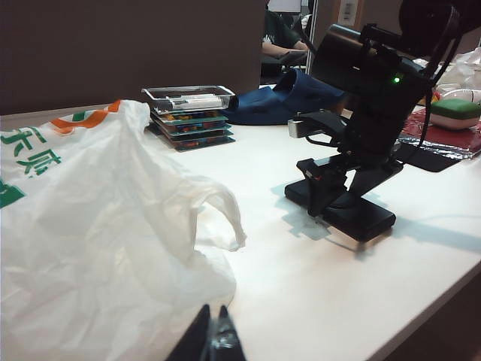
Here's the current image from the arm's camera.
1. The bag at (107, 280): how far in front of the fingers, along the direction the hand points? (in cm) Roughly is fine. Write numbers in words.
twelve centimetres
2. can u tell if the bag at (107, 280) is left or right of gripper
left
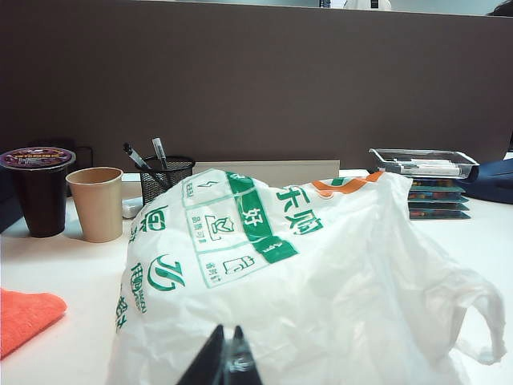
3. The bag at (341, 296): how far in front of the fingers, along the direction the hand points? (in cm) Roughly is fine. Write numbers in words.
thirteen centimetres
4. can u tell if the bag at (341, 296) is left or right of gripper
right
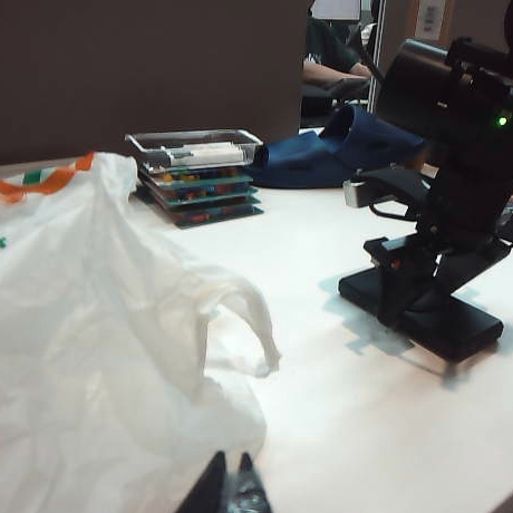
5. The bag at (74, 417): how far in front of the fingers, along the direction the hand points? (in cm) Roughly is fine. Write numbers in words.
twelve centimetres
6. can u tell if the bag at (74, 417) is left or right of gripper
left
